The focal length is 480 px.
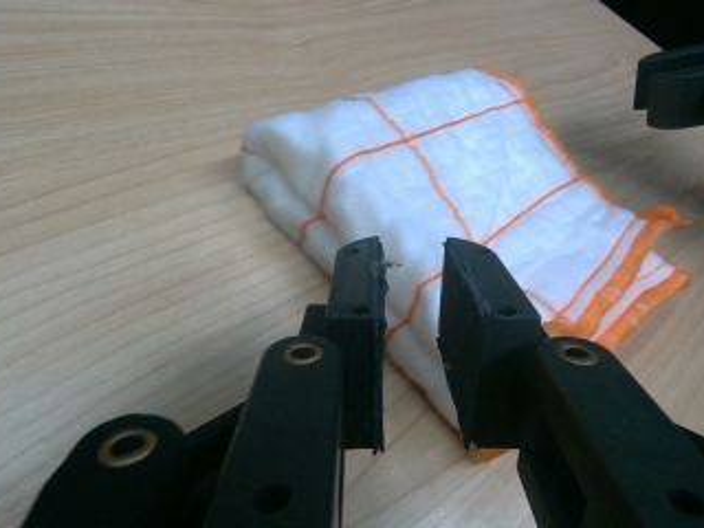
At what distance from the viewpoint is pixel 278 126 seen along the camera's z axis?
15.2 centimetres

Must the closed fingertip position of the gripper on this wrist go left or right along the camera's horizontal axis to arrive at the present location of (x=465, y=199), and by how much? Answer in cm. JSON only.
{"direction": "right", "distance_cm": 2.6}

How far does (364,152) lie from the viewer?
150 mm

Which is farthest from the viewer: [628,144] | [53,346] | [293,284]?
[628,144]

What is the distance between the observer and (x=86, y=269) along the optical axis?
0.137m

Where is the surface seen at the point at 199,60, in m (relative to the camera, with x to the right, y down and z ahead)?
(-0.065, -0.087, 0.206)

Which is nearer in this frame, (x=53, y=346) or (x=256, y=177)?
(x=53, y=346)

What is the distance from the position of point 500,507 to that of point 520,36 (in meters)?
0.313

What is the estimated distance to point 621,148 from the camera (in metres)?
0.279

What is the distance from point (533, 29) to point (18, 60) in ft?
1.058

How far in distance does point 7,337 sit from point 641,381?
204mm

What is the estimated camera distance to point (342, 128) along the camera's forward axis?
0.152 meters

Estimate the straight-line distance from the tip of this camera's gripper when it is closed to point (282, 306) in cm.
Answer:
5.0

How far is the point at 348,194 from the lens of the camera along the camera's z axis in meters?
0.143

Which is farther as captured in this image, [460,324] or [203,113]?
[203,113]

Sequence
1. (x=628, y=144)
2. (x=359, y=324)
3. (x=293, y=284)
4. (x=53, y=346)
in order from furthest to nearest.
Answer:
(x=628, y=144) > (x=293, y=284) > (x=53, y=346) > (x=359, y=324)

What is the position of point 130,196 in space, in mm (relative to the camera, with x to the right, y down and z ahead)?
(-71, -22, 155)

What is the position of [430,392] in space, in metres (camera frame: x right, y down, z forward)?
(0.023, 0.038, 0.140)

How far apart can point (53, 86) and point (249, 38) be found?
0.298ft

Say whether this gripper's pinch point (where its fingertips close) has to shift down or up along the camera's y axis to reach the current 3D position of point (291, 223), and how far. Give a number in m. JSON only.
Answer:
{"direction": "up", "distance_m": 0.021}

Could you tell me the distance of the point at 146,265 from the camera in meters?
0.143

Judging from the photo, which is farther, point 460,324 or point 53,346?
point 53,346

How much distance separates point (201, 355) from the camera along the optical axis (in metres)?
0.132

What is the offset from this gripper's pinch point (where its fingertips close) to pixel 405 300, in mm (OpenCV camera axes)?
(2, 3, 25)

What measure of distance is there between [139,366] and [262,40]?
170mm

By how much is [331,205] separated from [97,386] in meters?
0.078

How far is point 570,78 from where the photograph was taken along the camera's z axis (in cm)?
31.7
